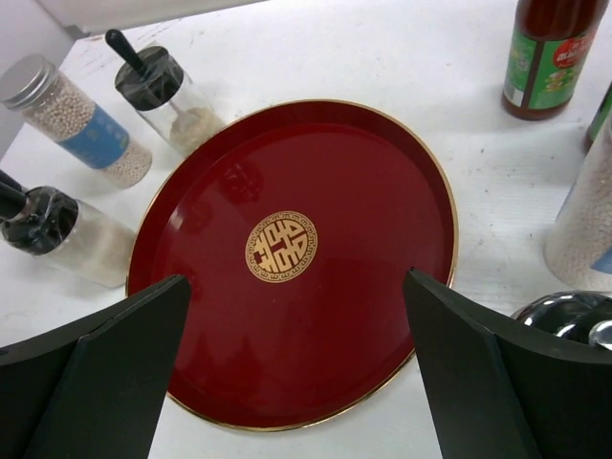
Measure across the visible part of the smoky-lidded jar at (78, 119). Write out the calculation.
Real span ≈ 5.5 cm
Endpoints: (57, 143), (94, 102)
Span in the image = √((94 - 57)² + (143 - 102)²) = 55 px
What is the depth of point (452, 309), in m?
0.099
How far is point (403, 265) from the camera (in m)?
0.298
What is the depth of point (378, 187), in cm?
33.6
